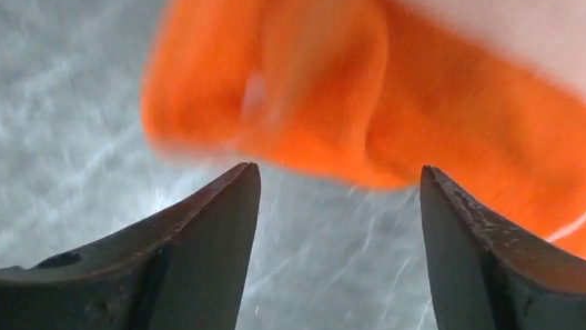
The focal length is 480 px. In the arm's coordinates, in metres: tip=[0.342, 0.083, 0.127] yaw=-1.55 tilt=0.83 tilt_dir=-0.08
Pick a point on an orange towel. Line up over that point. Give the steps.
Orange towel: pixel (390, 41)
Spot straight below the gripper: (327, 141)
Offset right in the picture ≈ 0.031 m
Offset up in the picture ≈ 0.050 m
Picture right, in the arm's axes = (cos(yaw), sin(yaw)) = (cos(-1.55), sin(-1.55)) = (0.021, -1.000)
Picture up, in the arm's axes = (-sin(yaw), cos(yaw)) = (1.000, 0.021)
Move = offset right · picture right + offset up · picture up = 0.031 · (0.021, -1.000) + 0.050 · (1.000, 0.021) = (0.051, -0.030) m
Goal = tip + move = (0.342, 0.083) + (0.051, -0.030) = (0.393, 0.053) m
Length of the move = √(0.051² + (-0.030)²) = 0.059 m
Lined up to begin with (within 0.02 m)? 0.059 ≥ 0.02, so no
